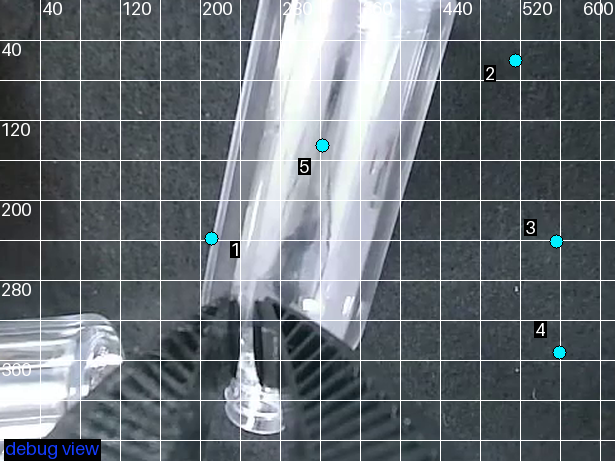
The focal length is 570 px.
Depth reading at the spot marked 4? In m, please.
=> 0.170 m
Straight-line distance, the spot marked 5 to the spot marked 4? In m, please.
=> 0.095 m
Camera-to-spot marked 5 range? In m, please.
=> 0.135 m
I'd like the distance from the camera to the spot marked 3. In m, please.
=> 0.162 m
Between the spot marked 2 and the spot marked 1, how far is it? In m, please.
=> 0.094 m
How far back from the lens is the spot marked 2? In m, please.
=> 0.152 m
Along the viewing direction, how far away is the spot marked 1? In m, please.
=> 0.164 m
